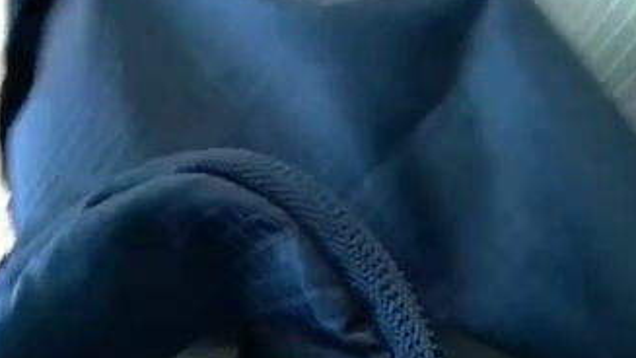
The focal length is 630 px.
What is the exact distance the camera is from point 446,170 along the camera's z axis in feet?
0.427

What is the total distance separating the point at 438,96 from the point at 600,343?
2.34 inches

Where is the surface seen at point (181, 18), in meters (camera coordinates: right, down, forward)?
(-0.035, -0.041, 0.163)

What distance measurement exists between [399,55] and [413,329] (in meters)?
0.078

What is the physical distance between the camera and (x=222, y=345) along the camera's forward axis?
87 mm

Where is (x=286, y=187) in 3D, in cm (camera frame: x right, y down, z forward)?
(-0.5, 0.1, 9.0)

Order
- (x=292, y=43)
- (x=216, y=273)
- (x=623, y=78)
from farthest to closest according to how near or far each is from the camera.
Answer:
(x=623, y=78) → (x=292, y=43) → (x=216, y=273)

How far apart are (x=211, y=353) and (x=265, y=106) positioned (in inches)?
2.89

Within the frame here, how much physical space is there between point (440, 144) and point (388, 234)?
24 millimetres

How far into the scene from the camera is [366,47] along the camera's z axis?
0.143 m

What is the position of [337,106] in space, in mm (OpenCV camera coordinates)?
(4, -15, 139)

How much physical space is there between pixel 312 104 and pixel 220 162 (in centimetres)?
5.1

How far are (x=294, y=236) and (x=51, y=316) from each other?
1.93 inches

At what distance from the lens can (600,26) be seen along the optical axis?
20.5 centimetres

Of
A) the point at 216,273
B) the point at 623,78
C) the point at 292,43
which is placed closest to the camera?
the point at 216,273

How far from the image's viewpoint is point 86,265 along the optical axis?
0.331 feet

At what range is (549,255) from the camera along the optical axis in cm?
11.5

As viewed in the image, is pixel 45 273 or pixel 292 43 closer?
pixel 45 273

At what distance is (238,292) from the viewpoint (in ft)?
0.320

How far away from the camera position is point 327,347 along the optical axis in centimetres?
8.8

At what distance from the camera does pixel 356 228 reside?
0.087m

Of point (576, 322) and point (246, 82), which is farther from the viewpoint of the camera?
point (246, 82)

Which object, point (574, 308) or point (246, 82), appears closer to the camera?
point (574, 308)
